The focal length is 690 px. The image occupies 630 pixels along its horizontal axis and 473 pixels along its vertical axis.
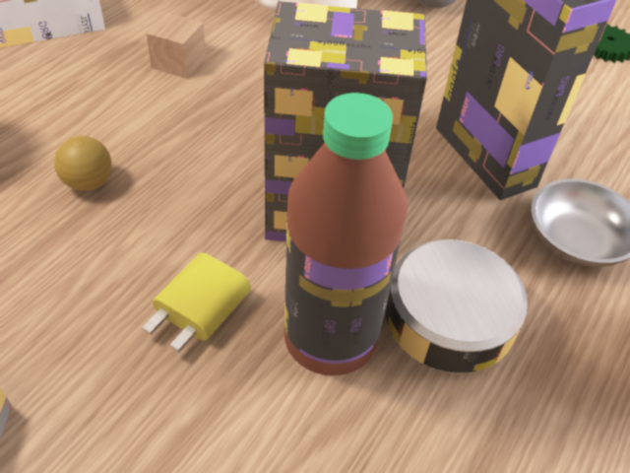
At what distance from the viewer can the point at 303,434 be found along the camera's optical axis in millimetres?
395

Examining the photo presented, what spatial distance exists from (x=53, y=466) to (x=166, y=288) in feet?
0.396

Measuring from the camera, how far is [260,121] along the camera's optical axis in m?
0.570

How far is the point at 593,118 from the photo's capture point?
1.951 feet

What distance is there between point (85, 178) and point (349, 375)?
0.762 ft

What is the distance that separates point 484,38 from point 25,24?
1.314 ft

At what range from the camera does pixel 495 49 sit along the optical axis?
473mm

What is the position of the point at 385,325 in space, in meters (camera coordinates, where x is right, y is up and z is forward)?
(0.046, -0.058, 0.446)

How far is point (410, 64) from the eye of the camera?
1.241 feet

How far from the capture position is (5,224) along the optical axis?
48.5cm

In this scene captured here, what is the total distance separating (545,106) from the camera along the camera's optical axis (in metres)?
0.460

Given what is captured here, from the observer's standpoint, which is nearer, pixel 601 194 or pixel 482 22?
pixel 482 22

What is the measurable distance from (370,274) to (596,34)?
222 millimetres

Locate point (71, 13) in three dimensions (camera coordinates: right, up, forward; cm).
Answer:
(-21.9, 20.1, 61.9)

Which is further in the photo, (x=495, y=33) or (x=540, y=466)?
(x=495, y=33)

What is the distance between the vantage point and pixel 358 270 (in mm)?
341

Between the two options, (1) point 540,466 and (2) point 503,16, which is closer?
(1) point 540,466
